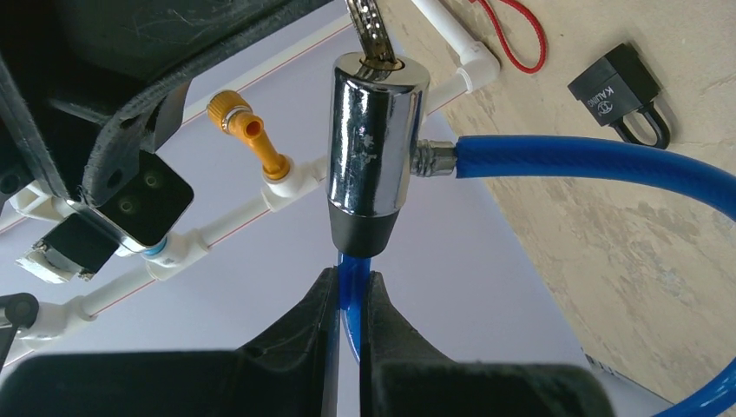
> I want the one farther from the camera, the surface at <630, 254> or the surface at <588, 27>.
The surface at <630, 254>.
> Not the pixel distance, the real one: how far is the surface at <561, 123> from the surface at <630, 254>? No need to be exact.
17 centimetres.
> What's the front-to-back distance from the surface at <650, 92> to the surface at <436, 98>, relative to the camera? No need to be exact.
16 centimetres.
